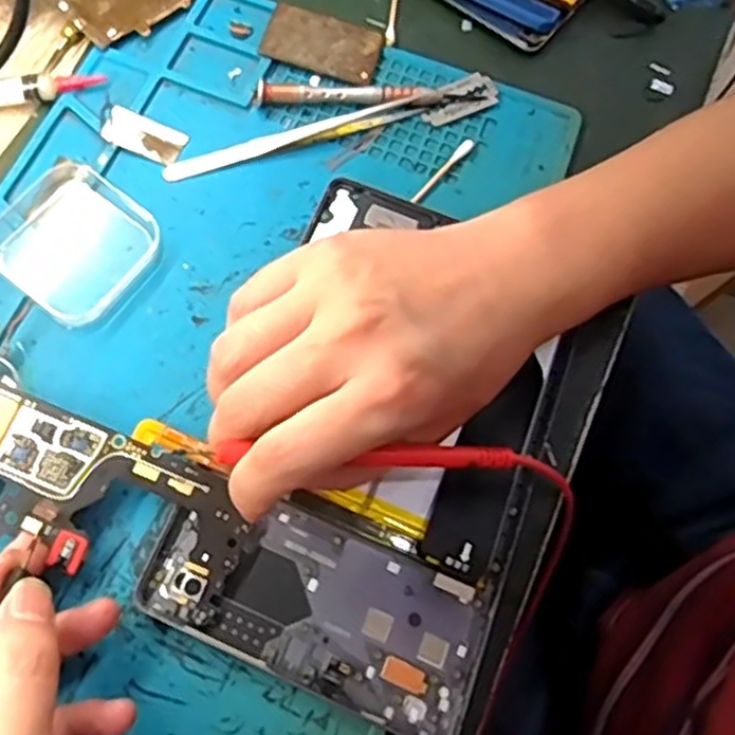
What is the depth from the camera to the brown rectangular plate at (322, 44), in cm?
40.2
